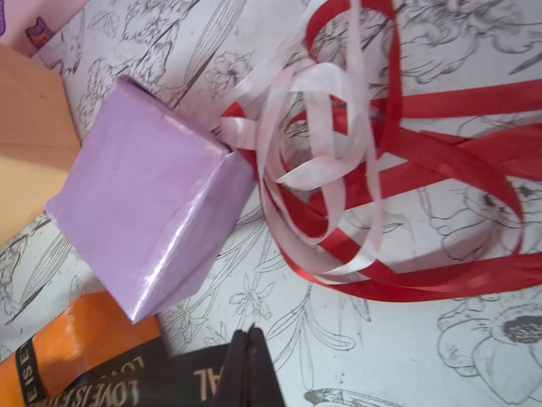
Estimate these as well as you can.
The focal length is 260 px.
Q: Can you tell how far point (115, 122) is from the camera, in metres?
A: about 0.198 metres
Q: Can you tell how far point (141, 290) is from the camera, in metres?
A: about 0.173 metres
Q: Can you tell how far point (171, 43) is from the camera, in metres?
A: about 0.295 metres
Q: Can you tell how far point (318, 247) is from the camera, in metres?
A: about 0.217 metres
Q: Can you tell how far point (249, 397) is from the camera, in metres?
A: about 0.066 metres
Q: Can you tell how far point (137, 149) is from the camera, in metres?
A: about 0.187 metres
